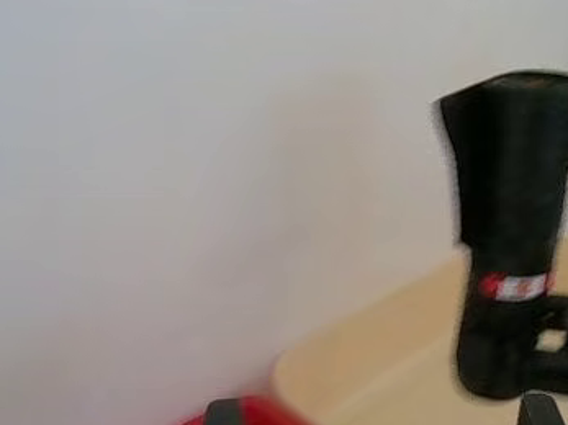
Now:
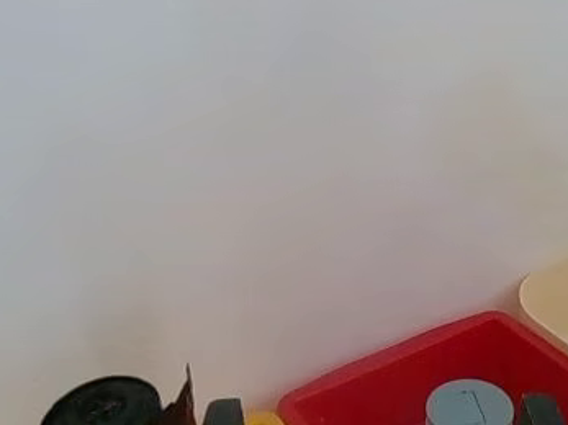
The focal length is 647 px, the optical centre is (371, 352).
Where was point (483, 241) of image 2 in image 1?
[224, 327]
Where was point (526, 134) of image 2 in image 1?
[251, 218]
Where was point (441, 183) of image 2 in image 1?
[161, 278]
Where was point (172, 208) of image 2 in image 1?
out of view
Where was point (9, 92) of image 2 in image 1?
out of view
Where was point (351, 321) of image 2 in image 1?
out of view
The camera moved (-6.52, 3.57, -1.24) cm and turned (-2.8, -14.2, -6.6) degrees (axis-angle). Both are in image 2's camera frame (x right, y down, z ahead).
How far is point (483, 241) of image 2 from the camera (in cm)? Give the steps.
Match in image 1: (224, 327)
Lens distortion: small
Without the rotation = (224, 327) rotated by (2.8, 14.2, 6.6) degrees = (392, 289)
Disparity in x = 392 − 483 = -91 px
Pixels from centre = 392 − 371 = 21 px
Depth = (focal length × move right − pixels from centre × move ahead) / disparity = (647 × (-6.52) − 21 × (-1.24)) / (-91) = (-4218.44 − (-26.04)) / (-91) = -4192.4 / (-91) = 46.1 cm
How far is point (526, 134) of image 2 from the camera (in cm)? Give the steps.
Match in image 1: (251, 218)
Lens distortion: small
Without the rotation = (251, 218) rotated by (2.8, 14.2, 6.6) degrees = (430, 183)
Disparity in x = 430 − 526 = -96 px
Pixels from centre = 430 − 371 = 59 px
Depth = (focal length × move right − pixels from centre × move ahead) / disparity = (647 × (-6.52) − 59 × (-1.24)) / (-96) = (-4218.44 − (-73.16)) / (-96) = -4145.28 / (-96) = 43.2 cm
